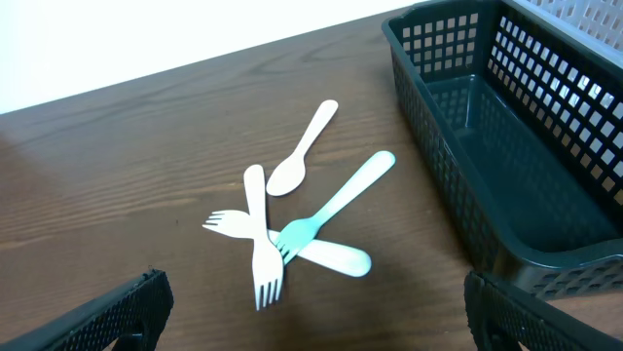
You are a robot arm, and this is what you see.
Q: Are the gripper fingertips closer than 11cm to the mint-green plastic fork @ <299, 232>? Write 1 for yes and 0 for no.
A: 0
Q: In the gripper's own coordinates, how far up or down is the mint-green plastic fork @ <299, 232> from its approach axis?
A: 8cm down
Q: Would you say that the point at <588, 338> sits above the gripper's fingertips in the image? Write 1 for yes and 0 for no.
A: 0
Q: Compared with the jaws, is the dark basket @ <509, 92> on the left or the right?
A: Right
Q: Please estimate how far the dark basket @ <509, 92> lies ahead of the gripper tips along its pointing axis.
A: 26cm
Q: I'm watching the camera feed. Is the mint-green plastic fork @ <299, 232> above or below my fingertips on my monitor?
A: Above
